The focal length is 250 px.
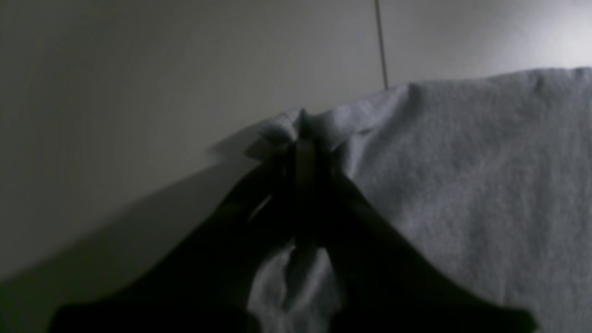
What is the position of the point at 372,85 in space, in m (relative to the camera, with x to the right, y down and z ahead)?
(0.033, -0.038, 0.114)

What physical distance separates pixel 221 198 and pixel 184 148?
26 millimetres

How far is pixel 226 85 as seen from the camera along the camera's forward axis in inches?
4.26

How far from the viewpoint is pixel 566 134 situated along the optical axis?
12.4 centimetres

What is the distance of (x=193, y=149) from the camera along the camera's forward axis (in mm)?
108

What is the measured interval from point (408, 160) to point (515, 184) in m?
0.058

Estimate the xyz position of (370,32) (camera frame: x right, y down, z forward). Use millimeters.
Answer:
(31, -62, 113)

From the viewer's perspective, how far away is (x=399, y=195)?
0.114 m

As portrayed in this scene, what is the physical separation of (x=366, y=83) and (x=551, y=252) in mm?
128

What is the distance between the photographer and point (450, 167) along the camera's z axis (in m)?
0.118

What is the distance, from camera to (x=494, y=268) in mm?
122

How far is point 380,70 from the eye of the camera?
4.51 inches

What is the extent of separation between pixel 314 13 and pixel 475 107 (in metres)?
0.087

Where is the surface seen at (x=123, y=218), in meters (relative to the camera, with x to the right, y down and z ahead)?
(-0.075, 0.021, 0.106)

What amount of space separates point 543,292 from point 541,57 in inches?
4.69

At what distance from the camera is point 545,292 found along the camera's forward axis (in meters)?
0.127

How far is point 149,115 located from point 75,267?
71 mm

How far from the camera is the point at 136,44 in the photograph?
104 mm
